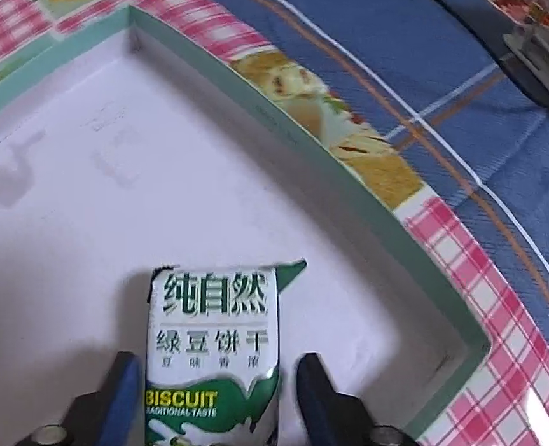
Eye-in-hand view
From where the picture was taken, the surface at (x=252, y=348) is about 11.3 centimeters away.
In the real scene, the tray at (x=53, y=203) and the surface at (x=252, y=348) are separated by 11.5 centimeters, point to point.
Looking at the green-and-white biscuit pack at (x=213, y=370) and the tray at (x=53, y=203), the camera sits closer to the green-and-white biscuit pack.
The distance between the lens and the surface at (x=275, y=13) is 22.7 centimeters.
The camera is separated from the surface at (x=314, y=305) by 14.5 centimeters.
